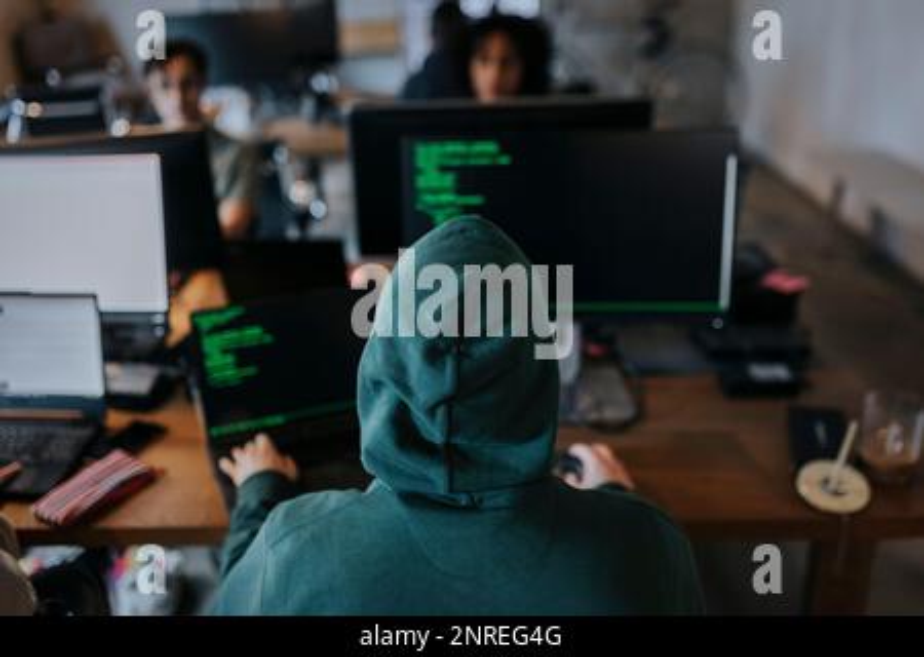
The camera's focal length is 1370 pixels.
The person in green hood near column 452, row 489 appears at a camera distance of 1.49m.
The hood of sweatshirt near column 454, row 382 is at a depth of 1.45m.
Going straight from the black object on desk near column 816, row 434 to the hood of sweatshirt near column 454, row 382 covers 0.81m.
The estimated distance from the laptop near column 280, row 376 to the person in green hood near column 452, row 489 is 0.59m.
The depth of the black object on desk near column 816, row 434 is 2.05m.
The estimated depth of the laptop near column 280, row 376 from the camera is 2.01m.
